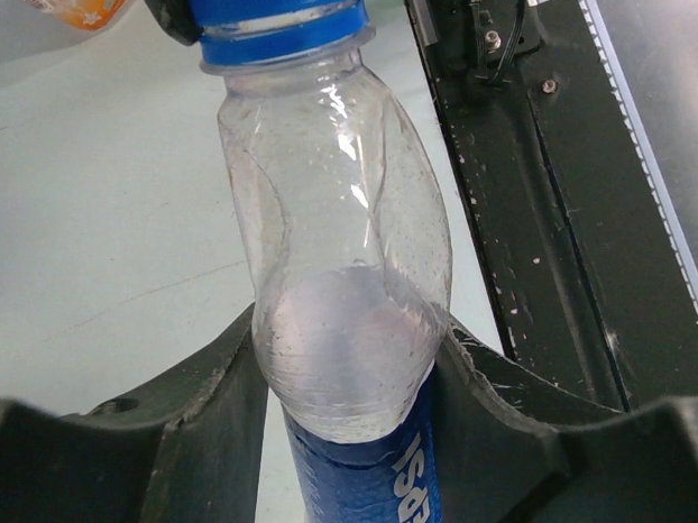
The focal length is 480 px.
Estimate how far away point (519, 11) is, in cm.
35.5
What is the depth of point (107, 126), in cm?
41.9
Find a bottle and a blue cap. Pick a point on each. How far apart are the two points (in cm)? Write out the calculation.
Bottle: pixel (338, 202), depth: about 8.7 cm
Blue cap: pixel (229, 9), depth: about 7.2 cm
Difference across the image: about 3.2 cm
Depth difference = 8.7 - 7.2 = 1.5 cm
Straight-line distance = sqrt(difference across the image^2 + depth difference^2) = sqrt(3.2^2 + 1.5^2) = 3.5 cm
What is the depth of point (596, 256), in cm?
32.7
